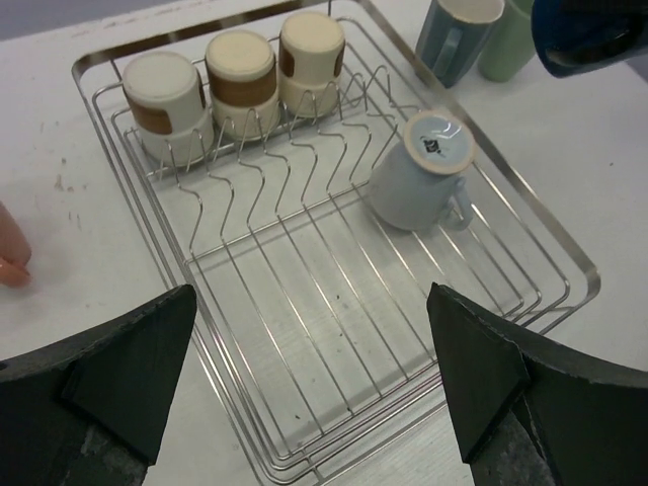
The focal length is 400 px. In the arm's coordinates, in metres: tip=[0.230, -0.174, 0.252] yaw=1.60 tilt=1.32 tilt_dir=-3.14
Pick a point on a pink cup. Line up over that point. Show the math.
Pink cup: at (14, 247)
Going straight down, the gripper lands at: (290, 392)
Offset right in the picture ~ -0.252 m
Offset up in the picture ~ 0.113 m
Picture right, in the arm's axes = (cos(yaw), sin(yaw)) = (cos(1.60), sin(1.60)) = (-0.029, 1.000)
Picture up, in the arm's axes = (-sin(yaw), cos(yaw)) = (-1.000, -0.029)
Move = offset right * picture right + offset up * picture up = -0.252 * (-0.029, 1.000) + 0.113 * (-1.000, -0.029) = (-0.106, -0.255) m
Goal = tip + move = (0.230, -0.174) + (-0.106, -0.255) = (0.124, -0.429) m
Length of the move = sqrt((-0.106)**2 + (-0.255)**2) = 0.276 m
Lined up before moving (within 0.02 m)? 0.276 >= 0.02, so no
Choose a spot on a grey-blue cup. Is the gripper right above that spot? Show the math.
Grey-blue cup: at (415, 186)
Going straight down, the gripper lands at: (290, 392)
Offset right in the picture ~ 0.102 m
Offset up in the picture ~ 0.163 m
Picture right, in the arm's axes = (cos(yaw), sin(yaw)) = (cos(1.60), sin(1.60)) = (-0.029, 1.000)
Picture up, in the arm's axes = (-sin(yaw), cos(yaw)) = (-1.000, -0.029)
Move = offset right * picture right + offset up * picture up = 0.102 * (-0.029, 1.000) + 0.163 * (-1.000, -0.029) = (-0.166, 0.097) m
Goal = tip + move = (0.230, -0.174) + (-0.166, 0.097) = (0.064, -0.077) m
Length of the move = sqrt((-0.166)**2 + 0.097**2) = 0.192 m
Lined up (within 0.02 m)? 0.192 >= 0.02, so no
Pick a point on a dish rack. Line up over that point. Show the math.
Dish rack: at (314, 338)
Going straight down, the gripper lands at: (290, 392)
Offset right in the picture ~ 0.021 m
Offset up in the picture ~ 0.050 m
Picture right, in the arm's axes = (cos(yaw), sin(yaw)) = (cos(1.60), sin(1.60)) = (-0.029, 1.000)
Picture up, in the arm's axes = (-sin(yaw), cos(yaw)) = (-1.000, -0.029)
Move = offset right * picture right + offset up * picture up = 0.021 * (-0.029, 1.000) + 0.050 * (-1.000, -0.029) = (-0.051, 0.020) m
Goal = tip + move = (0.230, -0.174) + (-0.051, 0.020) = (0.179, -0.154) m
Length of the move = sqrt((-0.051)**2 + 0.020**2) = 0.055 m
Lined up before moving (within 0.02 m)? 0.055 >= 0.02, so no
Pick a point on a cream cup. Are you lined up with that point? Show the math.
Cream cup: at (239, 56)
Going straight down, the gripper lands at: (290, 392)
Offset right in the picture ~ -0.064 m
Offset up in the picture ~ 0.281 m
Picture right, in the arm's axes = (cos(yaw), sin(yaw)) = (cos(1.60), sin(1.60)) = (-0.029, 1.000)
Picture up, in the arm's axes = (-sin(yaw), cos(yaw)) = (-1.000, -0.029)
Move = offset right * picture right + offset up * picture up = -0.064 * (-0.029, 1.000) + 0.281 * (-1.000, -0.029) = (-0.279, -0.072) m
Goal = tip + move = (0.230, -0.174) + (-0.279, -0.072) = (-0.049, -0.246) m
Length of the move = sqrt((-0.279)**2 + (-0.072)**2) = 0.288 m
Lined up (within 0.02 m)? 0.288 >= 0.02, so no
